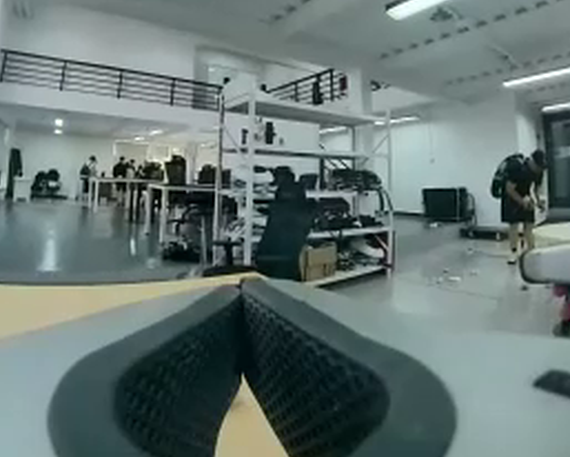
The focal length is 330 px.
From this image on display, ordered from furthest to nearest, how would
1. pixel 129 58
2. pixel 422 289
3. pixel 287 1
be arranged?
1. pixel 129 58
2. pixel 422 289
3. pixel 287 1

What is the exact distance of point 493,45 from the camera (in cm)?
350.7

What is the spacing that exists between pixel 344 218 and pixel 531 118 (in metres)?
4.093

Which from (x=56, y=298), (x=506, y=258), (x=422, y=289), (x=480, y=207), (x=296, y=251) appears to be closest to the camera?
(x=56, y=298)

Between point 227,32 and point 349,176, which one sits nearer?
point 227,32

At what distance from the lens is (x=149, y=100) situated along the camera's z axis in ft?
13.541

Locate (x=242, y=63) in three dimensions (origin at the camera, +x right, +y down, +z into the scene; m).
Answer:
(-0.596, -2.438, 4.529)

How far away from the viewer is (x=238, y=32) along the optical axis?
9.422ft

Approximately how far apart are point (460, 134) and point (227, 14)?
431.2 centimetres

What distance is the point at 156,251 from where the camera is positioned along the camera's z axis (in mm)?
3358

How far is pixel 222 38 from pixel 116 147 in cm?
286.6

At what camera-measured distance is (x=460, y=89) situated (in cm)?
469.0

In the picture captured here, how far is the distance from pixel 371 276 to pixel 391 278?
0.216 meters

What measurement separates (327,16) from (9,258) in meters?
3.530

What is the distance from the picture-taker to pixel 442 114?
17.277 ft

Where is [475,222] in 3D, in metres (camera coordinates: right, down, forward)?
(3.253, 0.039, 5.596)

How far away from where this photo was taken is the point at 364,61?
12.874 ft

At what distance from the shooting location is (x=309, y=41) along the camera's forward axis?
11.208 feet

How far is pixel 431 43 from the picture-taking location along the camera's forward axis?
11.606 feet

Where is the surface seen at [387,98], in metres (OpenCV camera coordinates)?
(1.646, -1.944, 4.919)

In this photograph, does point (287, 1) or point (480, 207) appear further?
point (480, 207)

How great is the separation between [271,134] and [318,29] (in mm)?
1454

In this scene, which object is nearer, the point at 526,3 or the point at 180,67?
the point at 526,3
